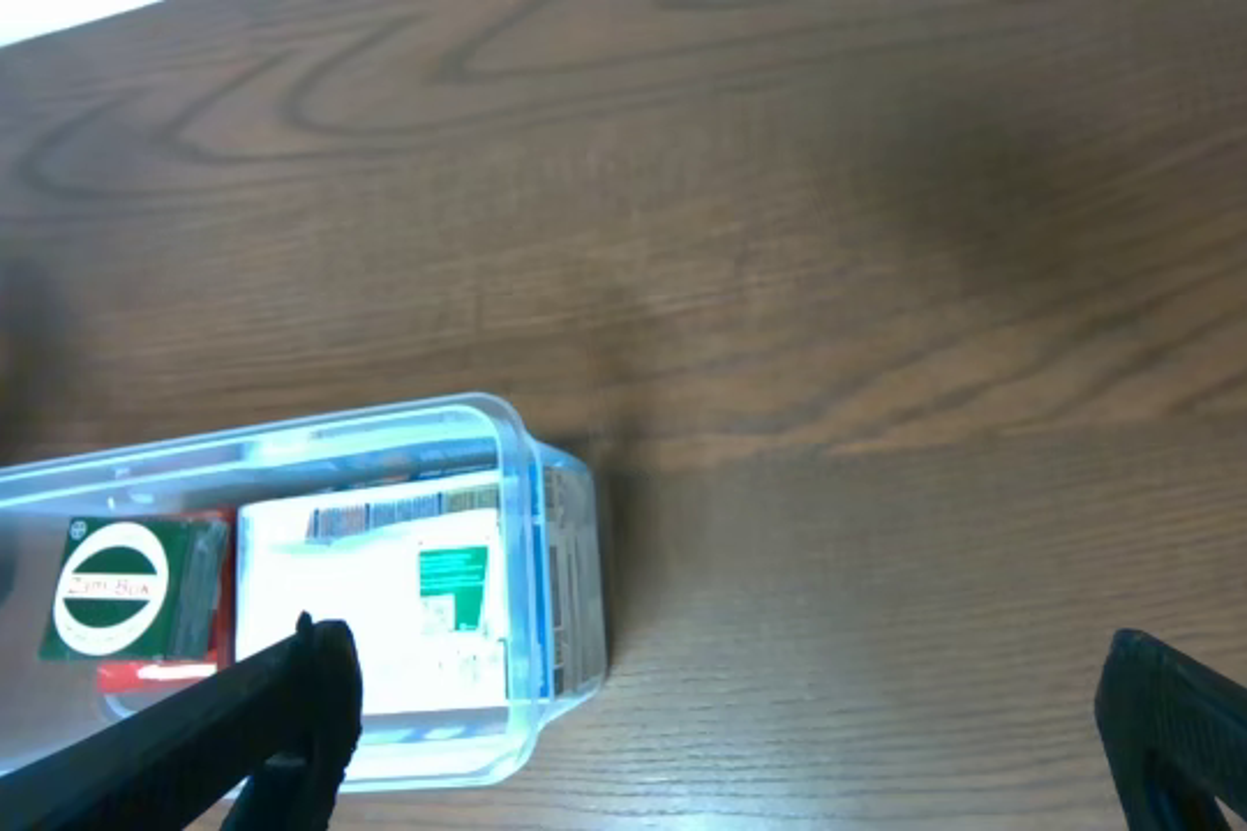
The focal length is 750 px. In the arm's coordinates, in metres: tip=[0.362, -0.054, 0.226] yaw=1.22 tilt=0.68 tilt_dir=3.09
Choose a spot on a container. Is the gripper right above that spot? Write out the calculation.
Container: at (444, 437)
Going straight down, the gripper lands at: (855, 610)
Offset right in the image ~ -0.153 m
Offset up in the image ~ 0.066 m
Image right, in the arm's axes = (cos(yaw), sin(yaw)) = (cos(1.22), sin(1.22)) = (0.344, 0.939)
Image up, in the arm's axes = (-sin(yaw), cos(yaw)) = (-0.939, 0.344)
Move = offset right * image right + offset up * image up = -0.153 * (0.344, 0.939) + 0.066 * (-0.939, 0.344) = (-0.115, -0.121) m
Target = tip + move = (0.362, -0.054) + (-0.115, -0.121) = (0.247, -0.175) m
Length of the move = sqrt((-0.115)**2 + (-0.121)**2) = 0.167 m
Lined up (within 0.02 m)? 0.167 >= 0.02, so no
